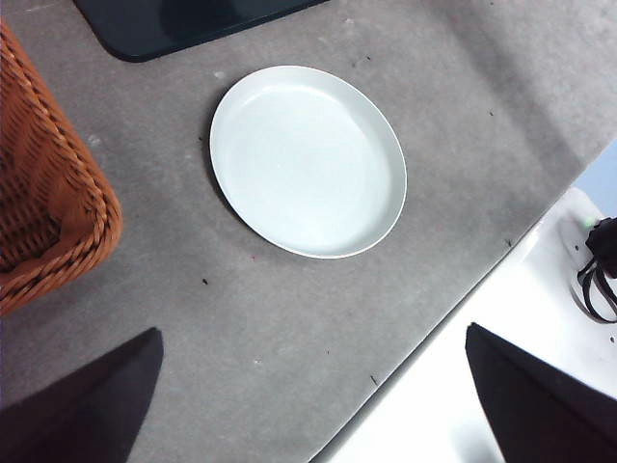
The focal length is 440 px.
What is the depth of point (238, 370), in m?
0.33
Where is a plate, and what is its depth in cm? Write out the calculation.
Pixel: (307, 154)
Opposite edges: (233, 87), (383, 237)
Size in the image = sqrt((383 - 233)^2 + (237 - 87)^2) = 212 px
Physical size: about 18.7 cm
Depth = focal length * physical size / size in the image = 440 * 18.7 / 212 = 38.8 cm
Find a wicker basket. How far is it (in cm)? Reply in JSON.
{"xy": [61, 217], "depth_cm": 29.2}
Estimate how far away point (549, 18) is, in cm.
64.7
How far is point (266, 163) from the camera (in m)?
0.38
